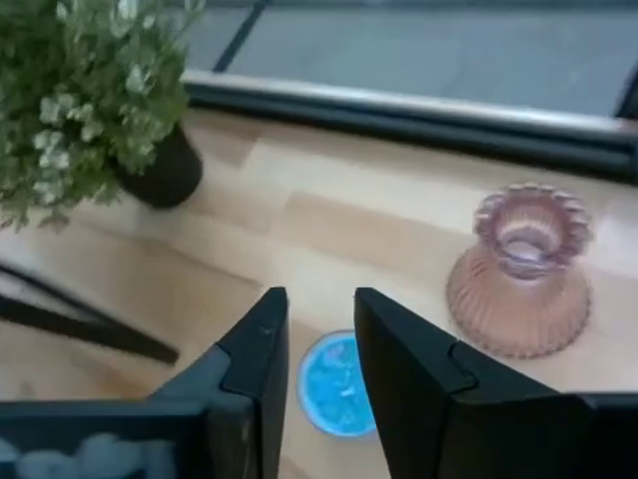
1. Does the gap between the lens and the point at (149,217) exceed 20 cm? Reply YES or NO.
YES
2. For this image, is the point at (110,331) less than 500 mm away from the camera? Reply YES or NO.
YES
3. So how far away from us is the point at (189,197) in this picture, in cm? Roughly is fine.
36 cm
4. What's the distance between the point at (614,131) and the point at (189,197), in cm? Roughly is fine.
30 cm
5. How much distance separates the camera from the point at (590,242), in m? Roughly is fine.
0.25 m
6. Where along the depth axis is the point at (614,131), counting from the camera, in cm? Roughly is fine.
25 cm
